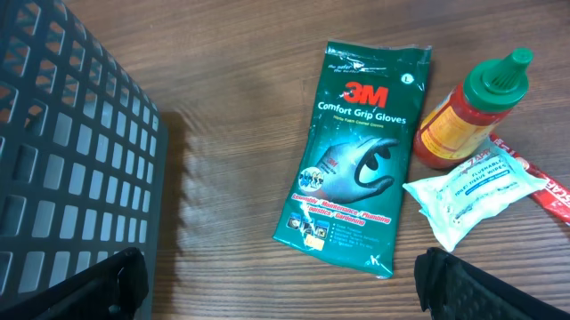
what side of the gripper is the bottle on, horizontally speaking, in this image? Answer: Right.
Comparing the green ribbed lid with the white packet, which one lies farther from the fingertips of the gripper? Answer: The white packet.
Where is the bottle vertically in the frame compared to the white packet, up or down? Answer: Up.
